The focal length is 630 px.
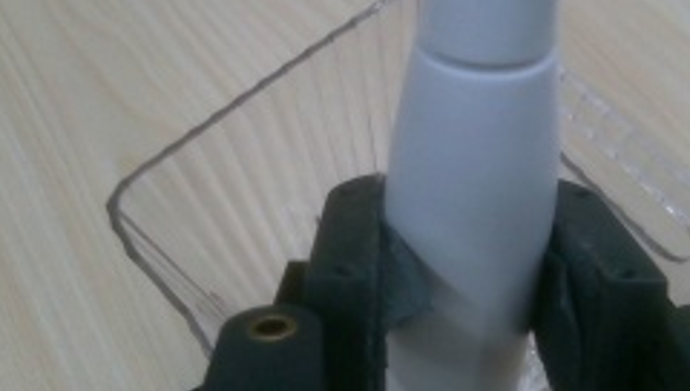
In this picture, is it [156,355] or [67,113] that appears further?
[67,113]

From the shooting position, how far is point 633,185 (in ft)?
0.784

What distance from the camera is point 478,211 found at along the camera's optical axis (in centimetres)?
8.0

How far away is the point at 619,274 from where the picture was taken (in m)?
0.071

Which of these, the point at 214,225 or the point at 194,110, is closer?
the point at 214,225

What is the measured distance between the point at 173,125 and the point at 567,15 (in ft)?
0.606

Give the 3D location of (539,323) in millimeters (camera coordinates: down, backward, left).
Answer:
(19, -89, -28)

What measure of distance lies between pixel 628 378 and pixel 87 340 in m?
0.202

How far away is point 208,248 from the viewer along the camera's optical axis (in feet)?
0.786

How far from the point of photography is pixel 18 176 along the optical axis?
0.265 m

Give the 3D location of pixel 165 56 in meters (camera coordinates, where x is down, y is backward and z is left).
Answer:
(-0.063, -0.289, 0.080)

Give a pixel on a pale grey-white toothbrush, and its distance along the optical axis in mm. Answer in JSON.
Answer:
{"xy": [478, 148], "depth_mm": 77}

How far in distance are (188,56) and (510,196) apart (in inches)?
9.32

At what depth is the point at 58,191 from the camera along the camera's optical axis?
260mm

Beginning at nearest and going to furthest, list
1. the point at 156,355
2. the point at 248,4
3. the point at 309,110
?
the point at 309,110 < the point at 156,355 < the point at 248,4

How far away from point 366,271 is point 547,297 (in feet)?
0.094

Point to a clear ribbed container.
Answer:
[222,171]

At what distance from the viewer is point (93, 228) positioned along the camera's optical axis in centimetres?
25.1

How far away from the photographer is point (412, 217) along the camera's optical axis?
8.4 cm
